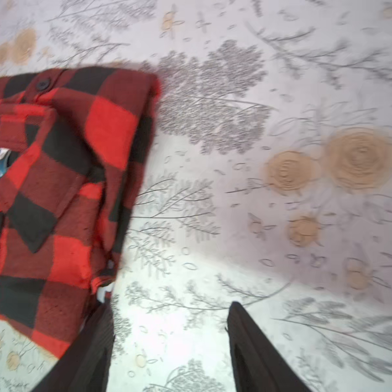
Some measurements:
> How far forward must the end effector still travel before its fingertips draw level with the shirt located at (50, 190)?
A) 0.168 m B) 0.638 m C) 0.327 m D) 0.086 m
D
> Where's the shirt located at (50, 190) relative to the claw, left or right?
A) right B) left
B
